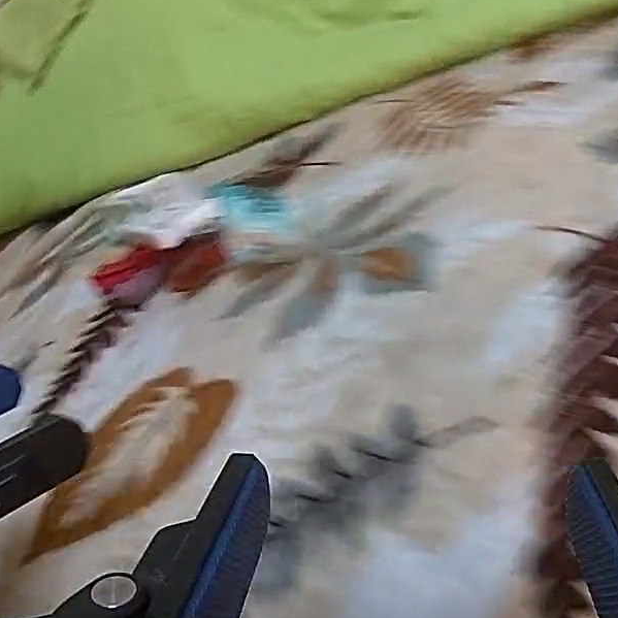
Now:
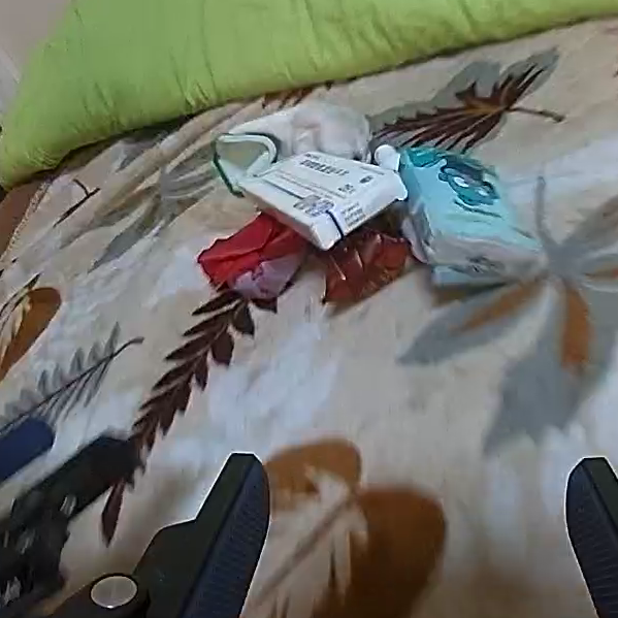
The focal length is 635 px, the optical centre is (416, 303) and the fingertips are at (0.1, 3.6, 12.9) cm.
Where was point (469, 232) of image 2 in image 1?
[259, 227]
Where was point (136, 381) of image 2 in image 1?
[48, 368]
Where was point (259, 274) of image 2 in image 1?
[131, 284]
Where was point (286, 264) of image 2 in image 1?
[149, 275]
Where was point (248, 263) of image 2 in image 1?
[123, 276]
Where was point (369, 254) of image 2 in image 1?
[199, 256]
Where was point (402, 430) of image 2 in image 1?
[217, 352]
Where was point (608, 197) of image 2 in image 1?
[354, 202]
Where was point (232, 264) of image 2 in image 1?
[113, 278]
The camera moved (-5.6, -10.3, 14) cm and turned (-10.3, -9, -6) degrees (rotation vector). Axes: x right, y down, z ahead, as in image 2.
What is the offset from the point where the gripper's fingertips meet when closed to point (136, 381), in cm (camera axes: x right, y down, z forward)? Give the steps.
Same point in image 1: (48, 368)
Lens distortion: significant, but it mostly cancels in the depth
Corrected for the turn = (48, 368) rotated by (10.3, 9, 6) degrees = (172, 222)
Parallax in y = 222 - 381 = -159 px
Pixels from centre = 222 - 303 = -81 px
Depth = (focal length · move down - pixels from centre · move ahead) / parallax = (635 · (-10.3) - (-81) · 14) / (-159) = (-6540.5 - (-1134)) / (-159) = -5406.5 / (-159) = 34.0 cm
Right of the camera ≈ -16.2 cm
Down from the camera ≈ 4.5 cm
Offset = (right, down, depth) - fingertips = (-16.2, 4.5, 34.0) - (0.1, 3.6, 12.9) = (-16.3, 0.9, 21.1) cm
Between the fingers? no
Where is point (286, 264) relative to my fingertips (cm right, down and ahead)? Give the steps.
Same point in image 1: (149, 275)
Lens distortion: significant, but it mostly cancels in the depth
Corrected for the turn = (149, 275) rotated by (10.3, 9, 6) degrees = (265, 141)
Parallax in y = 141 - 264 = -123 px
Pixels from centre = 141 - 303 = -162 px
Depth = (focal length · move down - pixels from centre · move ahead) / parallax = (635 · (-10.3) - (-162) · 14) / (-123) = (-6540.5 - (-2268)) / (-123) = -4272.5 / (-123) = 34.7 cm
Right of the camera = (x - centre x) · depth / focal length = (286 - 416) · 34.7 / 635 = -7.1 cm
Down from the camera = (y - centre y) · depth / focal length = (264 - 303) · 34.7 / 635 = -2.1 cm
Offset = (right, down, depth) - fingertips = (-7.1, -2.1, 34.7) - (0.1, 3.6, 12.9) = (-7.2, -5.7, 21.8) cm
Between the fingers? no
